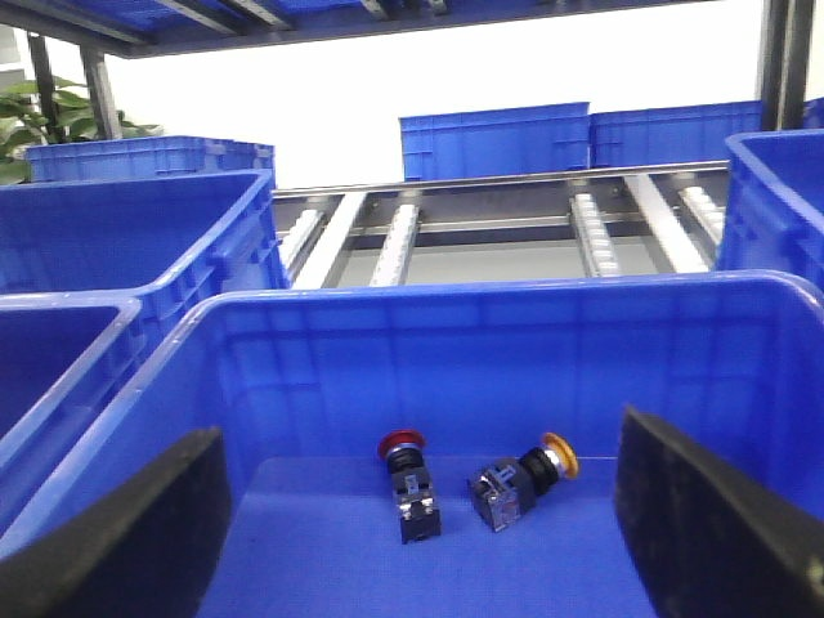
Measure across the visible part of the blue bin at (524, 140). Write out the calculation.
Actual span: about 41.7 cm
Edges: (404, 150), (587, 135)
Span in the image = sqrt((587 - 404)^2 + (150 - 135)^2) = 184 px
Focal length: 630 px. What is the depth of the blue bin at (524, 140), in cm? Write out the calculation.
Distance from the camera = focal length * actual span / span in the image = 630 * 41.7 / 184 = 142.8 cm
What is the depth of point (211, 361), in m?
0.474
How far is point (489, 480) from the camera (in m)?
0.465
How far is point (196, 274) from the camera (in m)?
0.576
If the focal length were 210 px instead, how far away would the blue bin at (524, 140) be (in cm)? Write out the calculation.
Distance from the camera = focal length * actual span / span in the image = 210 * 41.7 / 184 = 47.6 cm
